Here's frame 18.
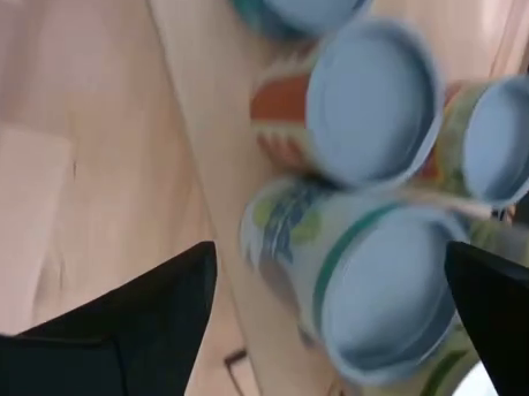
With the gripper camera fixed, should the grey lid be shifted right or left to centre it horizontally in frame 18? Left
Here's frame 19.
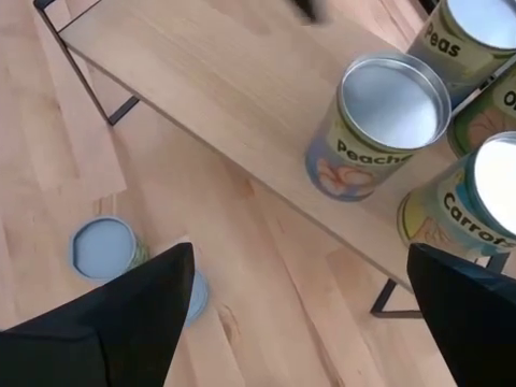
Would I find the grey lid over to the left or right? Left
